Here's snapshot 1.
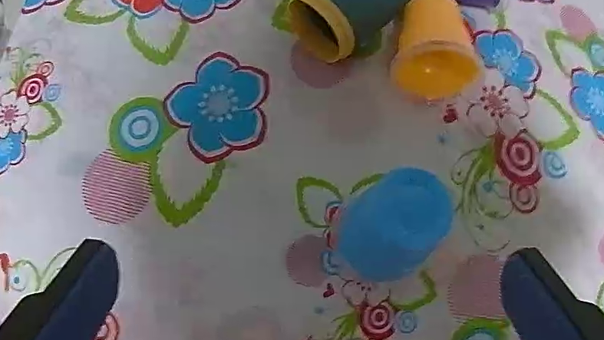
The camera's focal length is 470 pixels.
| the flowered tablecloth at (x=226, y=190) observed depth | 34.6 centimetres. |
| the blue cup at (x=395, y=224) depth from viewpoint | 26.4 centimetres. |
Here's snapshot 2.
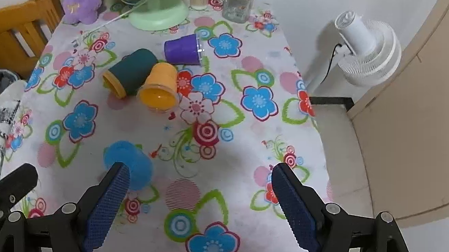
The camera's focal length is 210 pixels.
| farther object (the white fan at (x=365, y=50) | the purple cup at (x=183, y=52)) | The white fan. |
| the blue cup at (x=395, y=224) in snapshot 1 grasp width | 6.0 centimetres. |
